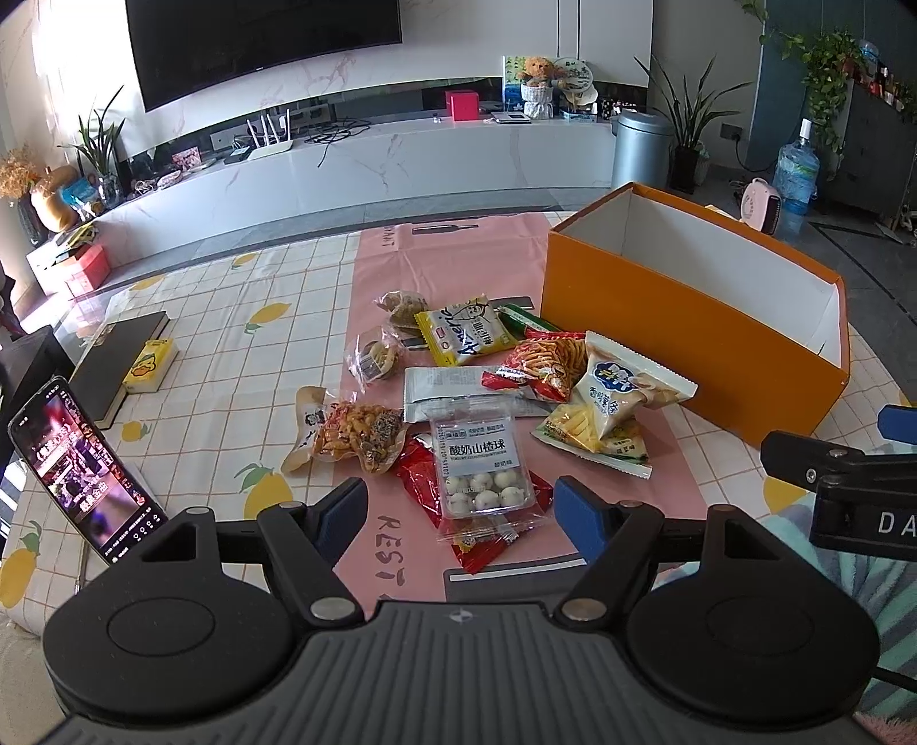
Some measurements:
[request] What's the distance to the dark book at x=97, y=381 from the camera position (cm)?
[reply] 41.2
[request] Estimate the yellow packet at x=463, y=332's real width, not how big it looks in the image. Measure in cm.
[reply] 7.7
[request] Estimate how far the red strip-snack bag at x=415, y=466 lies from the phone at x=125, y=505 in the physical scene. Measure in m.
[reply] 0.243
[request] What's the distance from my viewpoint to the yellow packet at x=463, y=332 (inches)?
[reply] 16.4
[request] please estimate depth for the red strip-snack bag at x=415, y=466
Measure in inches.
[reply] 12.5
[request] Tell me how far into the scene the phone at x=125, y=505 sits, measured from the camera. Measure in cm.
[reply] 25.3
